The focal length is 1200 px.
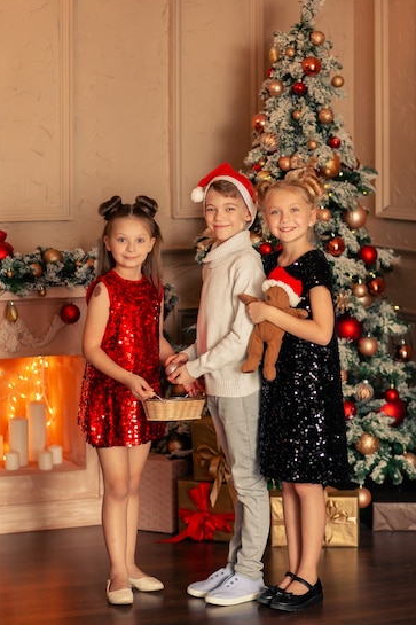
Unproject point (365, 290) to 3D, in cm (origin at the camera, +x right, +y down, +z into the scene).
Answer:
(67, -9, 512)

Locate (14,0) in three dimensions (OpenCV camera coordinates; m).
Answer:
(-0.86, -1.38, 5.30)

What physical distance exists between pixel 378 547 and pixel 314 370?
121cm

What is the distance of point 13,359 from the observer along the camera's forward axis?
5.43 meters

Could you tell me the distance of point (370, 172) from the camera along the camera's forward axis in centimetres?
523

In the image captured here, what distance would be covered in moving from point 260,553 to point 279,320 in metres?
0.85

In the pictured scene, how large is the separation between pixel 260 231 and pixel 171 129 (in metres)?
0.86

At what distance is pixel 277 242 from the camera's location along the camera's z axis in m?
5.05

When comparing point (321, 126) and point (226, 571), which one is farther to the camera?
point (321, 126)

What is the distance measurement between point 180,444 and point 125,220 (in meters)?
1.47

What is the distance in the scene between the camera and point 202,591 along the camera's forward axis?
13.6 ft

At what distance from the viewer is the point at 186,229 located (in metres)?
5.73

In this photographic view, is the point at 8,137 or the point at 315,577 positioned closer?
the point at 315,577

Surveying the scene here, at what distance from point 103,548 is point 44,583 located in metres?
0.49

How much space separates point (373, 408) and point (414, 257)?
837mm

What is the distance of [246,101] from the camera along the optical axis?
579 centimetres

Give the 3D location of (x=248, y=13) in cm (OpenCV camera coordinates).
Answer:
(19, -143, 574)

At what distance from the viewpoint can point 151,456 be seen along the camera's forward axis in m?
5.15

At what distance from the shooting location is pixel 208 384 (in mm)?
4050

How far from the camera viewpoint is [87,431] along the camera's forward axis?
13.4 ft

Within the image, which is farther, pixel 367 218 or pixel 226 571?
pixel 367 218
